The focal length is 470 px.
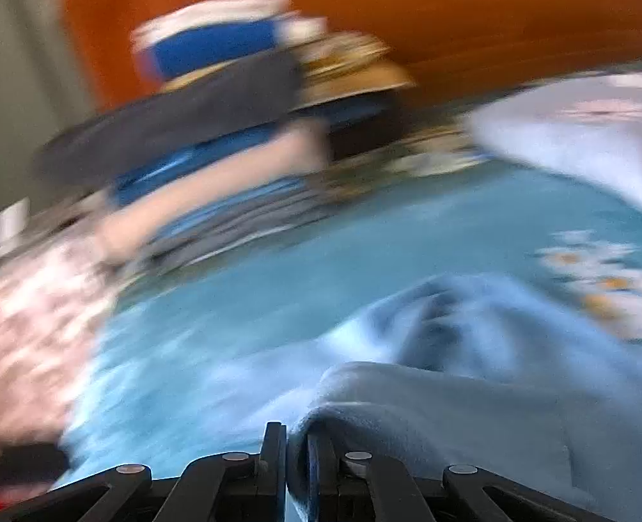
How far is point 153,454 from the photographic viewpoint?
1.036ft

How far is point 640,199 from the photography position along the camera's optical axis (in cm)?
43.6

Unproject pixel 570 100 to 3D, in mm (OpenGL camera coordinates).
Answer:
(381, 257, -638)

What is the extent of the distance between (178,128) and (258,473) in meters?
0.560

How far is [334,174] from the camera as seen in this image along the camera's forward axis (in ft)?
2.626

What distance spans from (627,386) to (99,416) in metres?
0.418

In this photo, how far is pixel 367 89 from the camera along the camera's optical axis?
0.804m

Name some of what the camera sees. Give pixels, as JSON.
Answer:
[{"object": "light blue garment", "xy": [523, 400]}]

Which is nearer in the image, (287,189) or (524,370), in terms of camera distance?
(524,370)

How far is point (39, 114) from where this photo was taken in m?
1.038

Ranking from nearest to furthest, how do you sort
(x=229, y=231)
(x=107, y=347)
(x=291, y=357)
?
1. (x=291, y=357)
2. (x=107, y=347)
3. (x=229, y=231)

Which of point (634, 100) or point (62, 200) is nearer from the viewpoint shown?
point (634, 100)

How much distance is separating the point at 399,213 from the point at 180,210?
0.287 metres

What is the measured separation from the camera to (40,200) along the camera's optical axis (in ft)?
2.673

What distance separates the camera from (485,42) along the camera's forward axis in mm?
1077

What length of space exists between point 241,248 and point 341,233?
0.137m

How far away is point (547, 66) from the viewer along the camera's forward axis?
1.130m

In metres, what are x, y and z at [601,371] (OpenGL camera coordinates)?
(0.178, -0.063, -0.260)
